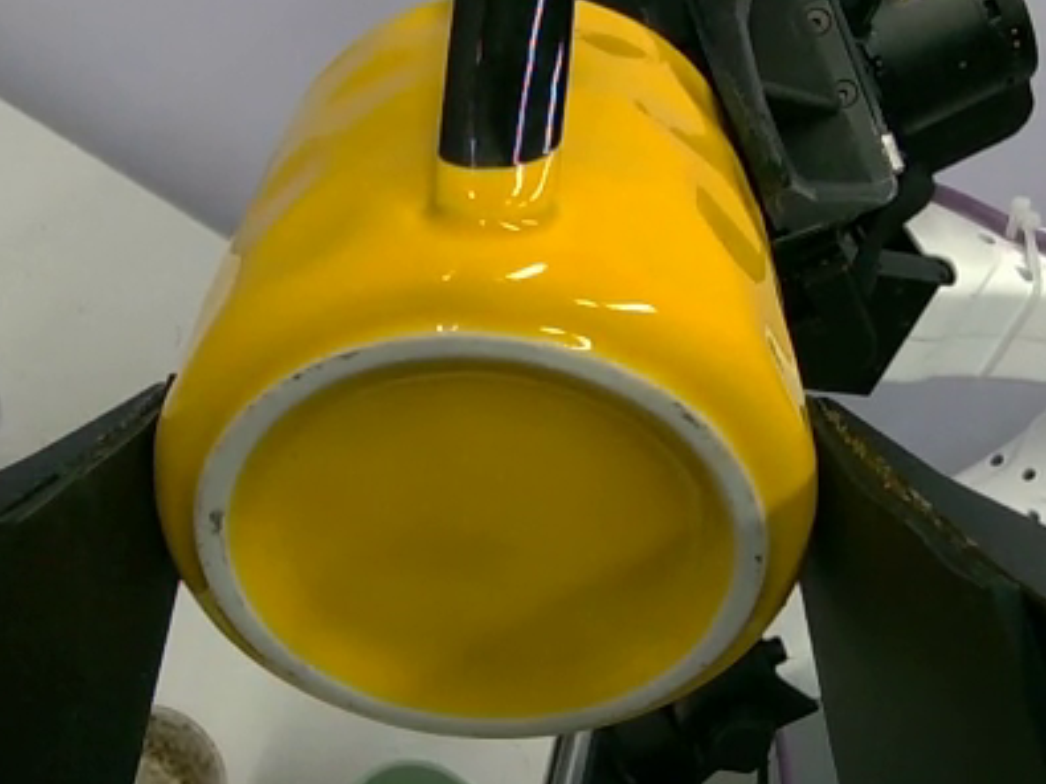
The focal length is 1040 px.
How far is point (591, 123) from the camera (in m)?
0.133
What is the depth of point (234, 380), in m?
0.112
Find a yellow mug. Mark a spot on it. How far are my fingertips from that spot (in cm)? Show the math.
Where the fingertips would meet: at (497, 413), depth ≈ 14.9 cm
Yellow mug: at (485, 443), depth ≈ 11.5 cm
Ahead = object depth − fingertip depth = 11.5 − 14.9 = -3.4 cm
Right of the fingertips ≈ 0.0 cm
Down from the fingertips ≈ -0.1 cm
Distance = √(ahead² + right² + down²) = √((-3.4)² + 0.0² + (-0.1)²) = 3.4 cm
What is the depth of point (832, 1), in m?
0.240
